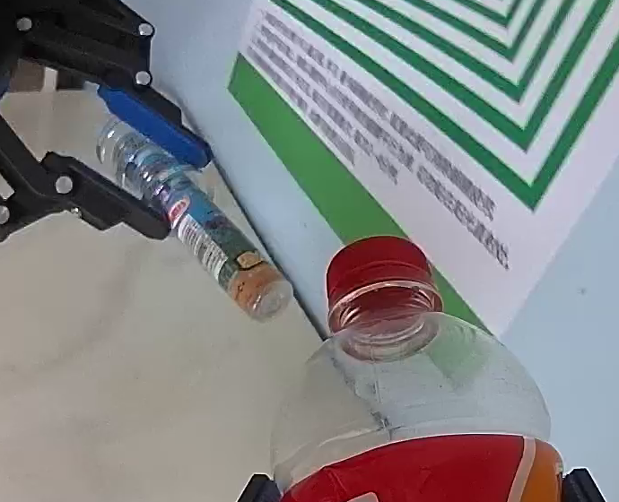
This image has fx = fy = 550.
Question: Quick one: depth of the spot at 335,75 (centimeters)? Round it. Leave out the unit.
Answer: 49

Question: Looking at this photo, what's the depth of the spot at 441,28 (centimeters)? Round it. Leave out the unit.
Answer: 38

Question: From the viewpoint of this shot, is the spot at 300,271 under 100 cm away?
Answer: Yep

